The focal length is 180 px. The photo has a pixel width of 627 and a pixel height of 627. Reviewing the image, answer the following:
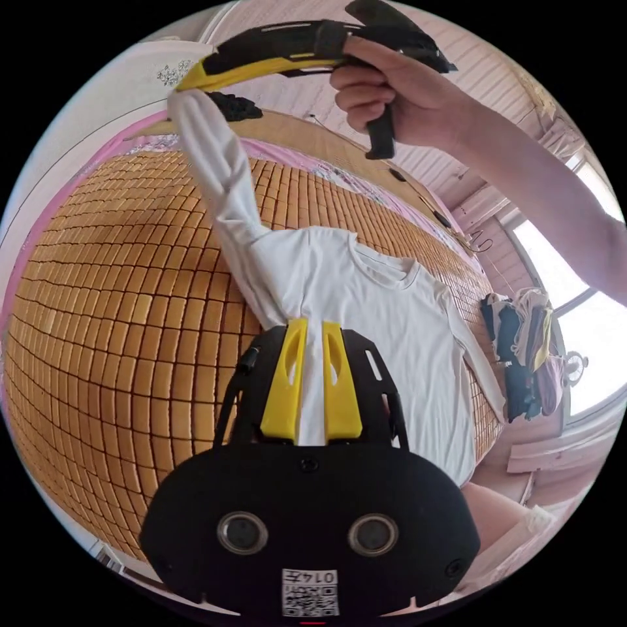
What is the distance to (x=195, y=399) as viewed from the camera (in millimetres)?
203

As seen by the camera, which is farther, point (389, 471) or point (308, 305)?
point (308, 305)

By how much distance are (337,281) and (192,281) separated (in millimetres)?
262

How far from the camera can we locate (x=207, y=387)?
21.5 cm

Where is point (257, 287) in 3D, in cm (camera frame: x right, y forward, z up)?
(-9.2, 27.0, 4.9)

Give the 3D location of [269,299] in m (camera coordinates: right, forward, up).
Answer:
(-0.074, 0.275, 0.031)

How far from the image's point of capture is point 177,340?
0.716ft

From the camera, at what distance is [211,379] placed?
22.1cm

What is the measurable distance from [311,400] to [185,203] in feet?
1.56

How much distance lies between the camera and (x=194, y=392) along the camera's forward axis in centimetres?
20.5

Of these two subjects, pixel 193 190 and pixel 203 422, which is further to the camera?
pixel 193 190

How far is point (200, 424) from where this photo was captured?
0.19m

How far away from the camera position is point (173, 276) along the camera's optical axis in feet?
0.80

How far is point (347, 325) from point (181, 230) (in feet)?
1.22

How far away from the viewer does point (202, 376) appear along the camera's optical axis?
21.8cm

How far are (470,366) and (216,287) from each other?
0.78m

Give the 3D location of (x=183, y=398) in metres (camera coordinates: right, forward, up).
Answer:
(-0.180, 0.196, -0.107)

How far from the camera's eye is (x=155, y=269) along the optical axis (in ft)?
0.77

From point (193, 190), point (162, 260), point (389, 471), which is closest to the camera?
point (389, 471)

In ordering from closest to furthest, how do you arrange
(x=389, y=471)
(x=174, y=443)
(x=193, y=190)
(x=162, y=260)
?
(x=389, y=471)
(x=174, y=443)
(x=162, y=260)
(x=193, y=190)

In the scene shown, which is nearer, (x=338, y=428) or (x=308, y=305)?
(x=338, y=428)

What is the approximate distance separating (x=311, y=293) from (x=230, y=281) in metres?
0.14
